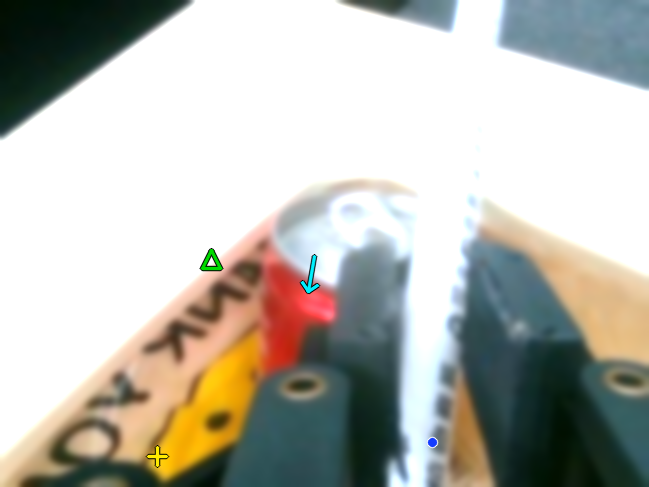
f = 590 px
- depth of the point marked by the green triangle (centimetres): 15.4
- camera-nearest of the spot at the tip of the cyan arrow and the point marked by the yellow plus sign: spot at the tip of the cyan arrow
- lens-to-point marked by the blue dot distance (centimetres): 8.3
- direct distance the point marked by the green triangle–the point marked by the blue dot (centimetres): 8.7
